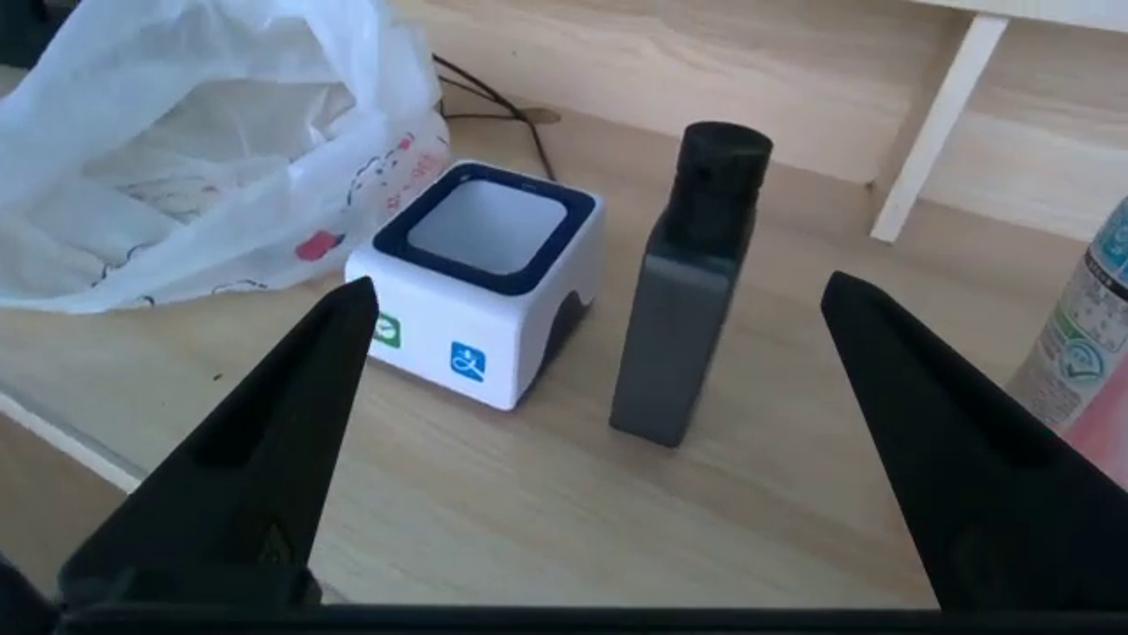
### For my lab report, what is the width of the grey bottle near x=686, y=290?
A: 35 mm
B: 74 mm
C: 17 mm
A

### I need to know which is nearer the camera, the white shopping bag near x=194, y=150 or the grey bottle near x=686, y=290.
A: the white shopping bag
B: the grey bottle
B

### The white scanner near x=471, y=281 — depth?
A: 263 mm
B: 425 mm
A

